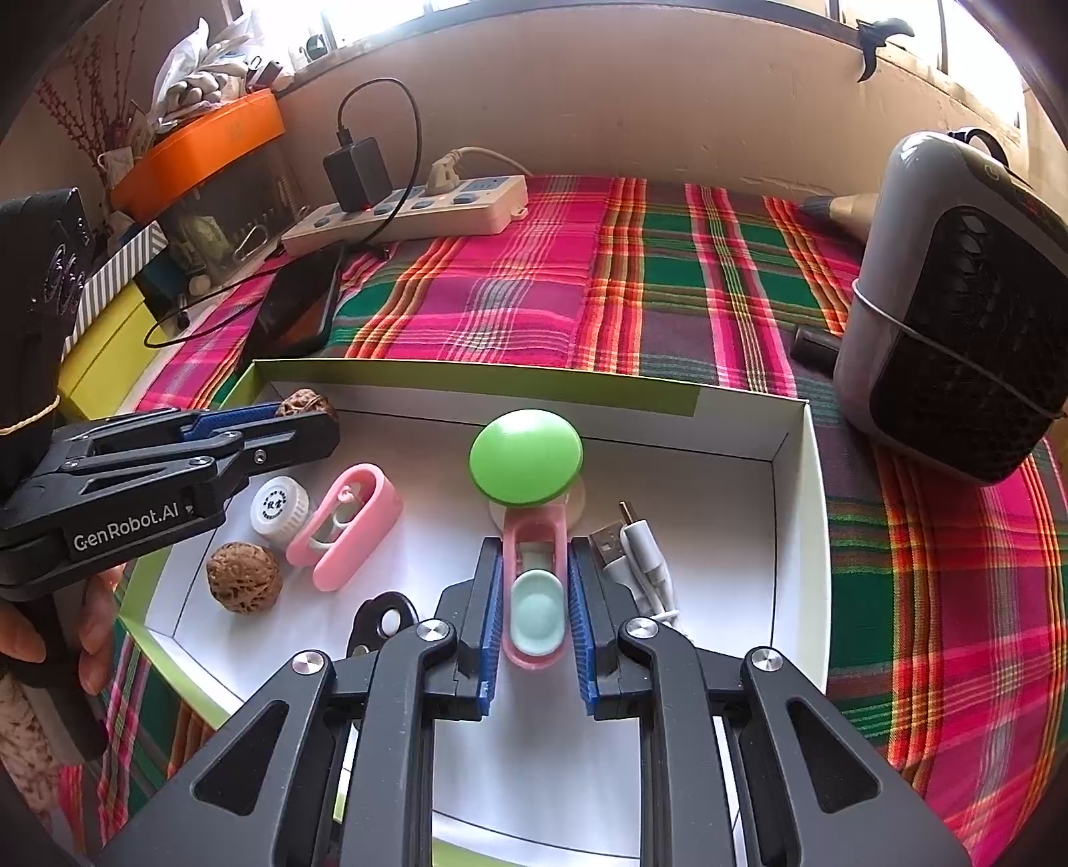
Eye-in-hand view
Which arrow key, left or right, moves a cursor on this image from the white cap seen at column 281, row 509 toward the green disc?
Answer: right
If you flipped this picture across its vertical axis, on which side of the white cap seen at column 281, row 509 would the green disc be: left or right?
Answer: left
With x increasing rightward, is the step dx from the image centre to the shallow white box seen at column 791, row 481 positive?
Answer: yes
